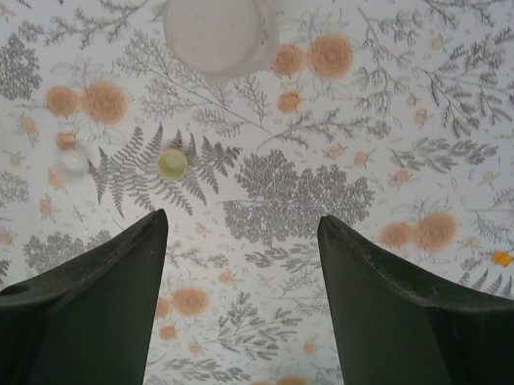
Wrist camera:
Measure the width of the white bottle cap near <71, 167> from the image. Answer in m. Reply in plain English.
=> About 0.036m across.
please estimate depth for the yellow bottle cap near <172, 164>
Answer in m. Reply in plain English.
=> Maybe 0.384m.
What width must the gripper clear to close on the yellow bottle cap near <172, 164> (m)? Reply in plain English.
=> Probably around 0.029m.
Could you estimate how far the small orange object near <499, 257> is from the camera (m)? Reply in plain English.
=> Close to 0.424m.
